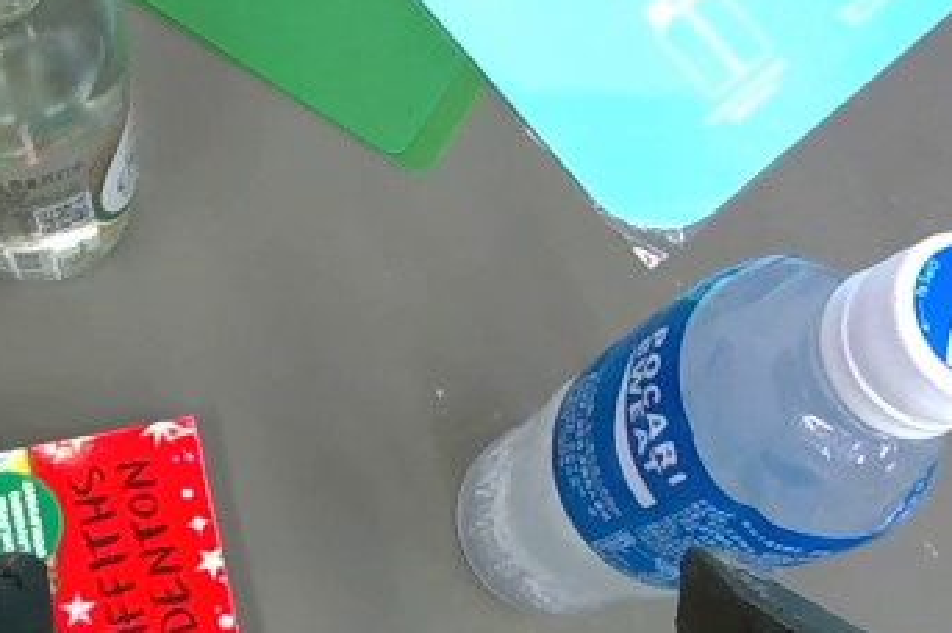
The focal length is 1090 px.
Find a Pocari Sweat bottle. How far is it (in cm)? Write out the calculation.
Location: (767, 423)
Edge pixels: (720, 275), (792, 563)
Span in pixels = sqrt((792 - 720)^2 + (563 - 275)^2) = 297 px
Actual span: about 5.9 cm
Depth = focal length * actual span / span in pixels = 1090 * 5.9 / 297 = 21.7 cm
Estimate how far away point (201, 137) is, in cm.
37.9
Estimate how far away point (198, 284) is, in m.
0.367
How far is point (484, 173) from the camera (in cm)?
39.3
